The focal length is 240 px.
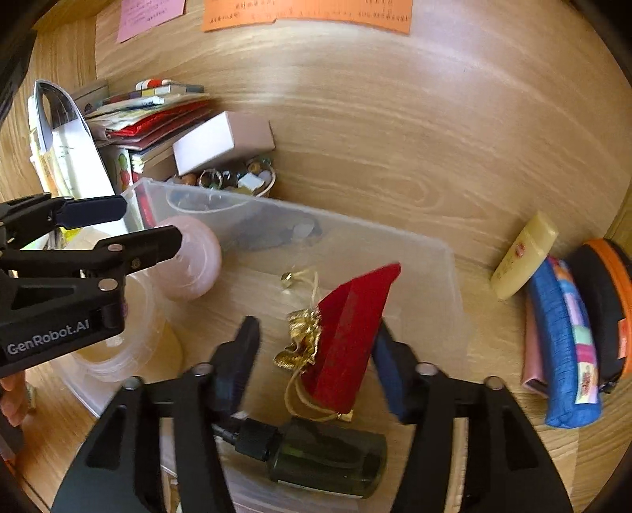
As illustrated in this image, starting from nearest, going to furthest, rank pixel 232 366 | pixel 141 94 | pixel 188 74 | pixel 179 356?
pixel 232 366 < pixel 179 356 < pixel 141 94 < pixel 188 74

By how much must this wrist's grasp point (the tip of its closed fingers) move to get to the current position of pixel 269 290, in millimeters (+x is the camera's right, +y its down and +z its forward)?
(-36, -13, 69)

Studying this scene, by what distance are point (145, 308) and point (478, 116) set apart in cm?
27.9

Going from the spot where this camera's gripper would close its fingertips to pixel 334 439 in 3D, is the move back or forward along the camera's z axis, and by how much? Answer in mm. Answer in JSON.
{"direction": "back", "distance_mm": 39}

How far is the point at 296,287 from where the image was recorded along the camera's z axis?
0.202 m

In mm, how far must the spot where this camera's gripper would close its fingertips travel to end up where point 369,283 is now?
41

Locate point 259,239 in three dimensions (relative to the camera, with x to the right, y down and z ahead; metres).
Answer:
(-0.040, -0.017, 0.184)

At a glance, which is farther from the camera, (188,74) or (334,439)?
(188,74)

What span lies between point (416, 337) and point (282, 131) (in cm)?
22.1

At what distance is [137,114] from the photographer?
0.451ft

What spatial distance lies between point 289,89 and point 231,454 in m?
0.292

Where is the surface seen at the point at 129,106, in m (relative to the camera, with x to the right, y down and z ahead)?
(-0.175, -0.149, 0.147)

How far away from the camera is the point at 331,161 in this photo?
0.747ft

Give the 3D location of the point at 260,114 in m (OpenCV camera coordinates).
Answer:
(-0.053, -0.151, 0.214)

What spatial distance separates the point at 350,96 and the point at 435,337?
20.2 centimetres

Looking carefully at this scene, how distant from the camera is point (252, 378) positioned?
148 millimetres

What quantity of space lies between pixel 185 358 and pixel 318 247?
12.6 cm

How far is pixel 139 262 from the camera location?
0.298 feet

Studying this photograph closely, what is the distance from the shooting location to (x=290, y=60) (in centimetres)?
16.7

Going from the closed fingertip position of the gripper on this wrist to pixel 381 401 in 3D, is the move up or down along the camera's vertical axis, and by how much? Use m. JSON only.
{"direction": "down", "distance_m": 0.058}

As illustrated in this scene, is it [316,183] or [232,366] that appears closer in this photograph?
[232,366]

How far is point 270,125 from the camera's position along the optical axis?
8.61 inches

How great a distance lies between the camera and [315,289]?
195 millimetres

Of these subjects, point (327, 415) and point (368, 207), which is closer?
point (327, 415)

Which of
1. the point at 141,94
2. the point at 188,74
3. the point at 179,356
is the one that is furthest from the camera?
the point at 188,74

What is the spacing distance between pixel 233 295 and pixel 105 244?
124mm

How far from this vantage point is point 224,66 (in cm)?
18.1
